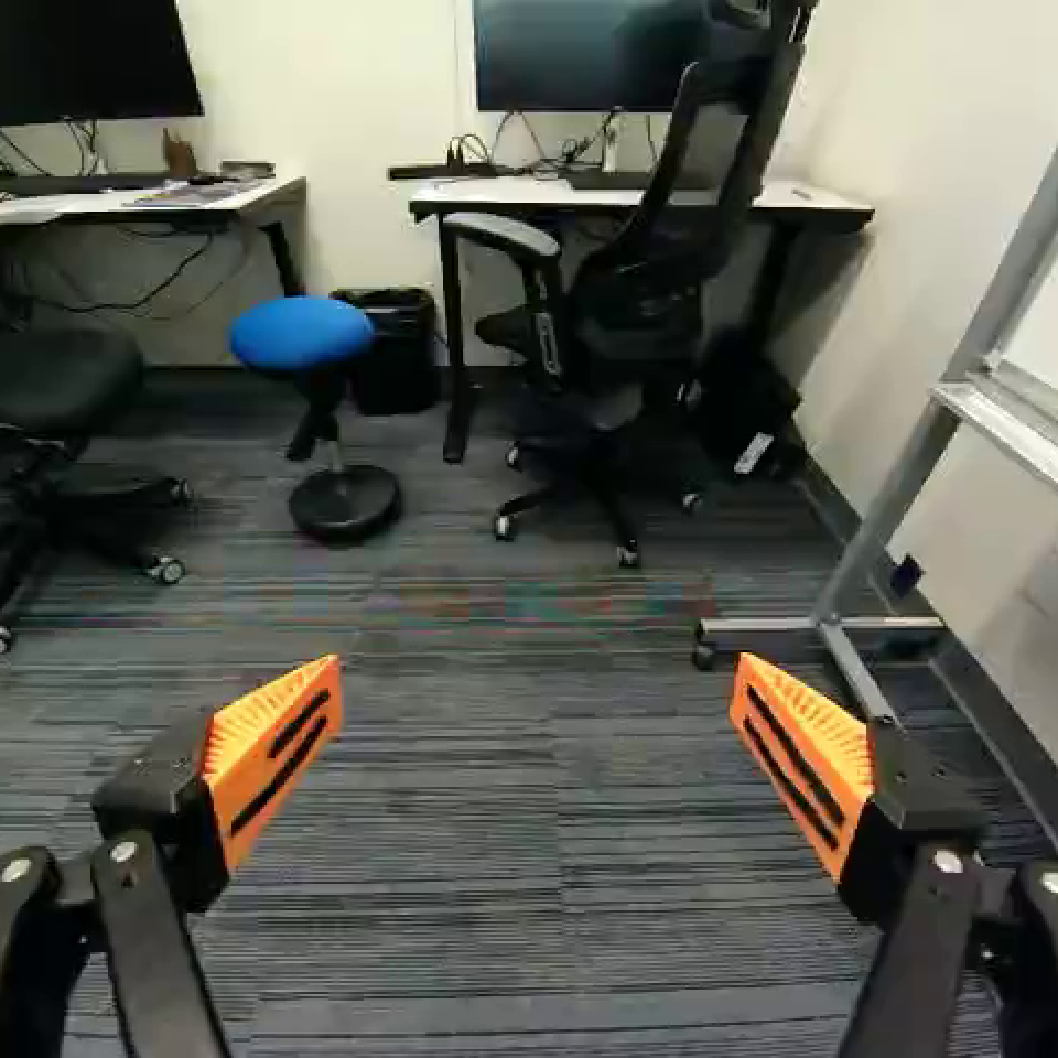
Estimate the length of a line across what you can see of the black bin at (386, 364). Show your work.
Physical size ≈ 46.0 cm
Endpoints: (384, 290), (388, 416)
Size in the image = sqrt((388 - 384)^2 + (416 - 290)^2) = 126 px
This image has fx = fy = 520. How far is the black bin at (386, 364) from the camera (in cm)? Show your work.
Depth = focal length * physical size / size in the image = 520 * 46.0 / 126 = 189.8 cm
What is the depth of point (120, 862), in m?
0.098
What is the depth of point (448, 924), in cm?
82.8
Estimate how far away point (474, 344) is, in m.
2.162
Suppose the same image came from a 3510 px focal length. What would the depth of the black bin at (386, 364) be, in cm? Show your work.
Depth = focal length * physical size / size in the image = 3510 * 46.0 / 126 = 1281.4 cm
